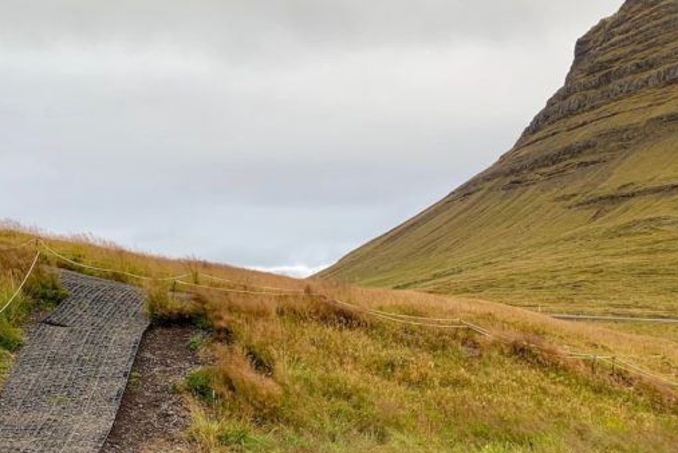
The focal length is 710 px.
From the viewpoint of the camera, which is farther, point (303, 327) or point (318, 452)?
point (303, 327)

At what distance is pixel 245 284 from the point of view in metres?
23.1

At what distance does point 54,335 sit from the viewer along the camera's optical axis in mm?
16634

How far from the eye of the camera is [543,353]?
1940cm

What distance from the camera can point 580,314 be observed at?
218ft

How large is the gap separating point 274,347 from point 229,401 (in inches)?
116

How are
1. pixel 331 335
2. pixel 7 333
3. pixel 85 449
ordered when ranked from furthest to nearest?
pixel 331 335
pixel 7 333
pixel 85 449

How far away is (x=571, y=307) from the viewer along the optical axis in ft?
241

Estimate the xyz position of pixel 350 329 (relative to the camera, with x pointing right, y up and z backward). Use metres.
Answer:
(0.35, -2.89, -19.79)

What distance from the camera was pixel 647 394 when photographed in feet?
58.0

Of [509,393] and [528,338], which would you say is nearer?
[509,393]

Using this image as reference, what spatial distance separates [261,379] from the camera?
588 inches

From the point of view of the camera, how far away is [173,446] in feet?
39.9

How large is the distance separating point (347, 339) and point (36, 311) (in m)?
7.28

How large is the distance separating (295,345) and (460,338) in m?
5.16

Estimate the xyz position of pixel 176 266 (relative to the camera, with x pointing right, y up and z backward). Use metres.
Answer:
(-5.22, -1.43, -24.81)

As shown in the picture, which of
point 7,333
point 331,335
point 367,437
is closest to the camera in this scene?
point 367,437

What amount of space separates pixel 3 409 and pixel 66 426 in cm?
123

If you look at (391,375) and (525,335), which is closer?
(391,375)

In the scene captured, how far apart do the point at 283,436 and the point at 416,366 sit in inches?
207

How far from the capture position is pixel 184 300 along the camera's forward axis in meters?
19.7

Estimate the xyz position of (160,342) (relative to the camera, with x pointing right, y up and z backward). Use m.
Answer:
(-4.10, -2.81, -17.53)

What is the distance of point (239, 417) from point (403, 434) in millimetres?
3141
